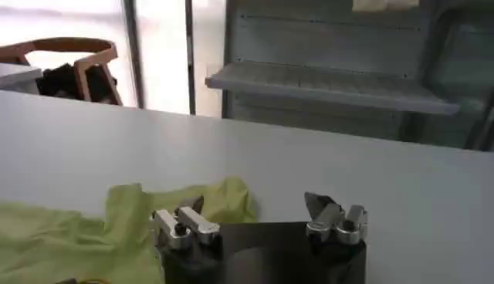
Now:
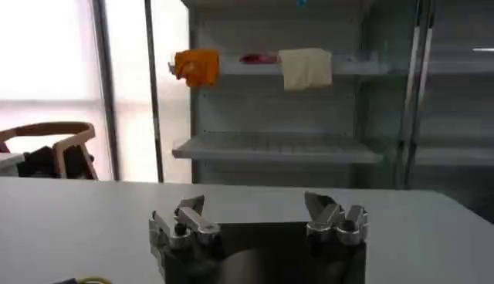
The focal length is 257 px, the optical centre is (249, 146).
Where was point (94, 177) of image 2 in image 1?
[118, 102]
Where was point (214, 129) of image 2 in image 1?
[251, 58]
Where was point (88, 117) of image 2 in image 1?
[109, 33]
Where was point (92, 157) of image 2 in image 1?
[115, 80]
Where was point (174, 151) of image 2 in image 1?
[207, 80]
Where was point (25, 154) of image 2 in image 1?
[45, 71]
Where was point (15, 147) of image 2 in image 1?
[34, 61]
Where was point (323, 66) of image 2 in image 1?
out of view
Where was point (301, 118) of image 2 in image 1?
[355, 52]
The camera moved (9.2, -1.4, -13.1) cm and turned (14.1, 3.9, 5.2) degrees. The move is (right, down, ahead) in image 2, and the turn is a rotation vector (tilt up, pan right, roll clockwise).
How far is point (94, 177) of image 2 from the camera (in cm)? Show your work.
In image 1: (118, 102)
Lens distortion: small
With the camera's turn undone = (118, 102) rotated by (-14.1, -3.9, -5.2) degrees = (95, 178)
Disparity in x = 95 - 94 = 1 px, too small to triangulate
Depth ≈ 164.7 cm
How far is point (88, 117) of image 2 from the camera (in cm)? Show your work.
In image 1: (109, 33)
Lens distortion: small
With the camera's turn undone = (109, 33) rotated by (-14.1, -3.9, -5.2) degrees = (89, 113)
Disparity in y = 113 - 117 = -4 px, too small to triangulate
Depth ≈ 183.7 cm
